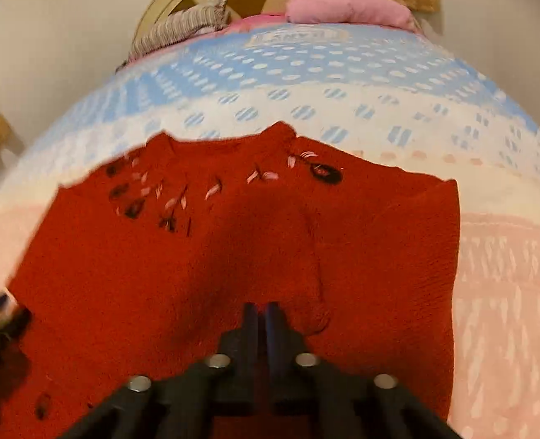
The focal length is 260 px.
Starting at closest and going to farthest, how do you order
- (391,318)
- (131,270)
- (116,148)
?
(391,318) < (131,270) < (116,148)

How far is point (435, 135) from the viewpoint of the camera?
224 millimetres

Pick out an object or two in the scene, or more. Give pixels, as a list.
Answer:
- sweater (212, 248)

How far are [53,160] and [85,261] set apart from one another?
401 mm

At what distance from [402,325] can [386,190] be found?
0.352ft

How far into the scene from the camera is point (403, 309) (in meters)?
0.114

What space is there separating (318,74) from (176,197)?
310 mm

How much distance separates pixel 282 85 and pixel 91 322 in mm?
376

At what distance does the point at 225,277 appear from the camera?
0.474 feet

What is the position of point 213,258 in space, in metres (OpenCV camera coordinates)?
(-0.034, 0.023, 0.149)

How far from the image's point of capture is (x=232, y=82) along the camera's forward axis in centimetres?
39.7

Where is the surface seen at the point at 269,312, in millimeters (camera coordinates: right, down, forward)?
(0, 41, 107)

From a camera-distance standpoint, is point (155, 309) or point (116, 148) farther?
point (116, 148)

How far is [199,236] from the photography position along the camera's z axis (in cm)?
17.9

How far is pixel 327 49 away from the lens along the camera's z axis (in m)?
0.479

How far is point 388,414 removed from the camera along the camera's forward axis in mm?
47

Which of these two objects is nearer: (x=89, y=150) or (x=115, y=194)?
(x=115, y=194)

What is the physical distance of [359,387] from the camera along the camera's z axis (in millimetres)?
60
